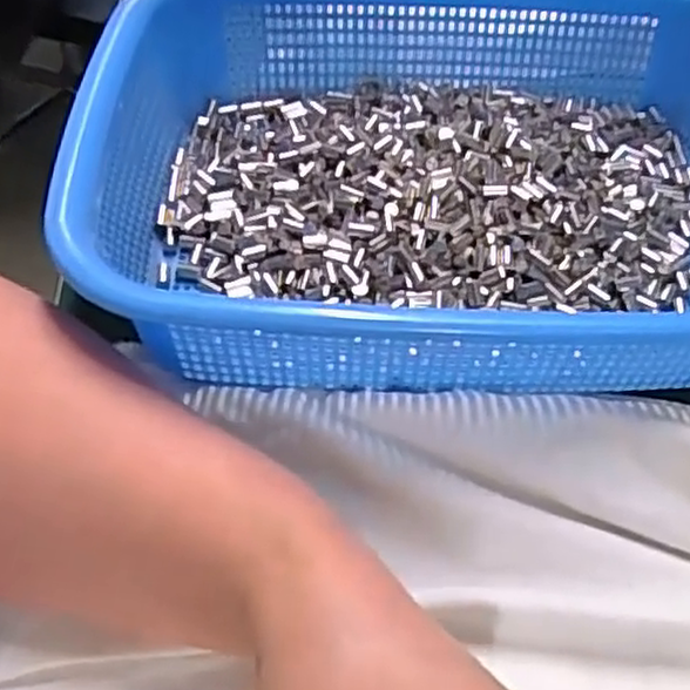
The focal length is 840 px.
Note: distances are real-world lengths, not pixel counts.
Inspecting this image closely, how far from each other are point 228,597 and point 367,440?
86 mm

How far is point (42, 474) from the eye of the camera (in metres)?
0.256

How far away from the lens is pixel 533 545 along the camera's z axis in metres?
0.285

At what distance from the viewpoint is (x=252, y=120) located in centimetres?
41.1

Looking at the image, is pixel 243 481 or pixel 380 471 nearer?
pixel 243 481

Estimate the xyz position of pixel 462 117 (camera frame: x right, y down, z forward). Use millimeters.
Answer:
(56, -108, 390)

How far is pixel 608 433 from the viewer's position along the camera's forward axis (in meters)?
0.283

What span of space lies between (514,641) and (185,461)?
12.1 centimetres

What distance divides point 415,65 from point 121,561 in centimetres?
27.4

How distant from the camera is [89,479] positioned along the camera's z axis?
0.830 feet

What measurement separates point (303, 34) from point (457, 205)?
12.0cm

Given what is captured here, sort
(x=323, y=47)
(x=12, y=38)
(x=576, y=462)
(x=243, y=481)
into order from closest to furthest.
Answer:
1. (x=243, y=481)
2. (x=576, y=462)
3. (x=323, y=47)
4. (x=12, y=38)

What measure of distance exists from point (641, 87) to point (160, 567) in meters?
0.323

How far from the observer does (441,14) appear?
1.278ft

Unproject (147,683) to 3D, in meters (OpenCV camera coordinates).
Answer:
(-0.061, 0.104, 0.278)

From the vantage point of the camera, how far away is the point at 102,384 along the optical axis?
273 mm

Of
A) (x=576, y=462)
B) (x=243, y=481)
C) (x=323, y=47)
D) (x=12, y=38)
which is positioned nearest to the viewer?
(x=243, y=481)

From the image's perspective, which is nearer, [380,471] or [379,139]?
[380,471]

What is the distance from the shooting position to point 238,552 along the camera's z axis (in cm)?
23.5

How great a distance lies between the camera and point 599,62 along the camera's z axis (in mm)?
403

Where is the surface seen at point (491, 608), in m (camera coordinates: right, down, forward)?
(0.047, 0.084, 0.275)

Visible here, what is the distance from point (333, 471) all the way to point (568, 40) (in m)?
0.240
